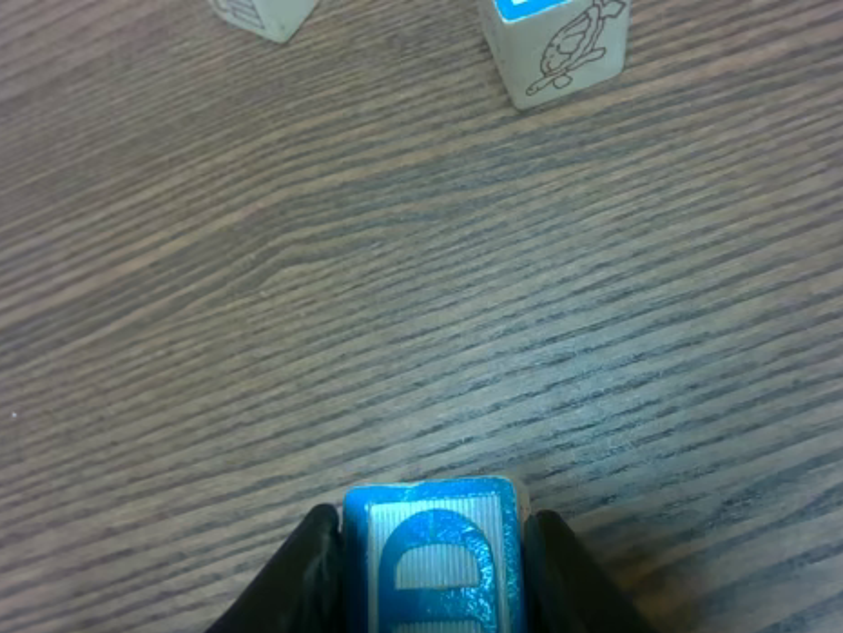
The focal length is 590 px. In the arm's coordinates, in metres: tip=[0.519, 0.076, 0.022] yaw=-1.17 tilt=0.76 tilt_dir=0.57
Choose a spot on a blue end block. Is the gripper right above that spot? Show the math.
Blue end block: pixel (428, 532)
Where the gripper would land: (451, 539)
Offset right in the image ~ -0.001 m
Offset up in the image ~ 0.002 m
Image right, in the arm's axes = (cos(yaw), sin(yaw)) = (cos(-1.17), sin(-1.17)) = (0.390, -0.921)
Image up, in the arm's axes = (-sin(yaw), cos(yaw)) = (0.921, 0.390)
Move = offset right * image right + offset up * image up = -0.001 * (0.390, -0.921) + 0.002 * (0.921, 0.390) = (0.001, 0.002) m
Target = tip + move = (0.519, 0.076) + (0.001, 0.002) = (0.520, 0.078) m
Length of the move = sqrt(0.001**2 + 0.002**2) = 0.002 m
Lined up (within 0.02 m)? 0.002 < 0.02, so yes
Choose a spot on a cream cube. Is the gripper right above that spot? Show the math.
Cream cube: pixel (557, 38)
Where the gripper would land: (451, 539)
Offset right in the image ~ 0.022 m
Offset up in the image ~ 0.109 m
Image right, in the arm's axes = (cos(yaw), sin(yaw)) = (cos(-1.17), sin(-1.17)) = (0.390, -0.921)
Image up, in the arm's axes = (-sin(yaw), cos(yaw)) = (0.921, 0.390)
Move = offset right * image right + offset up * image up = 0.022 * (0.390, -0.921) + 0.109 * (0.921, 0.390) = (0.109, 0.022) m
Target = tip + move = (0.519, 0.076) + (0.109, 0.022) = (0.628, 0.098) m
Length of the move = sqrt(0.109**2 + 0.022**2) = 0.111 m
Lined up (within 0.02 m)? 0.111 >= 0.02, so no
